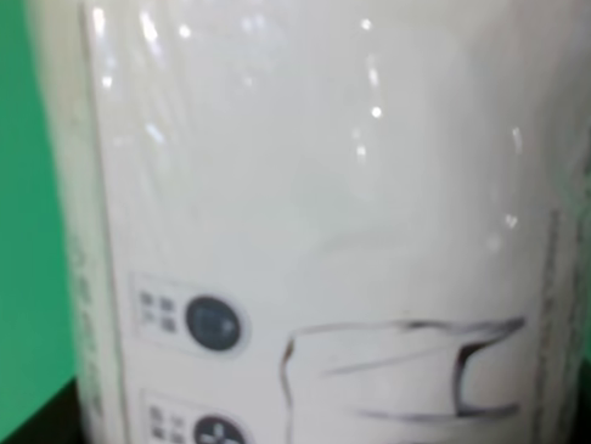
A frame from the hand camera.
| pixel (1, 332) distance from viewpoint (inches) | 11.5 |
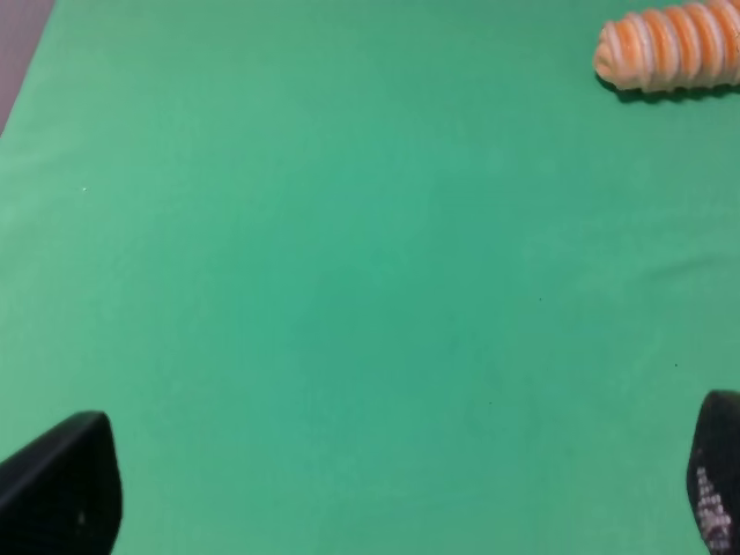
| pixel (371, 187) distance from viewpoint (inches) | 17.2 |
